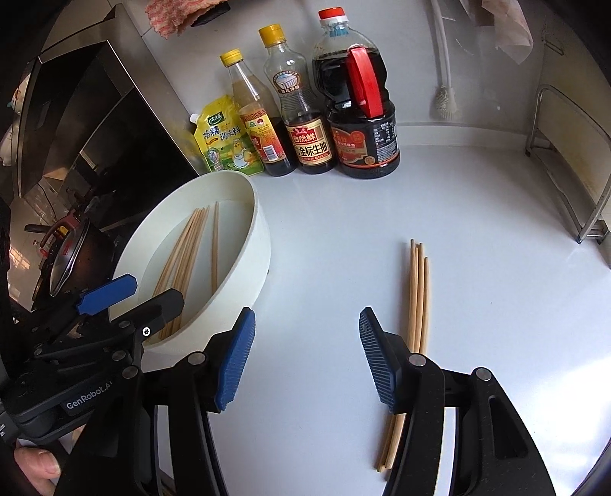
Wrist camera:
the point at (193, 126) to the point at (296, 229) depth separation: 6.7 centimeters.
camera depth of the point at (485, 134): 28.5 centimeters.
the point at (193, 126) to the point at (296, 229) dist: 33.3 centimeters.
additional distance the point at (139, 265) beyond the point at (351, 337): 12.6 centimeters.
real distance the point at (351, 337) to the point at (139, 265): 37.8 centimeters.
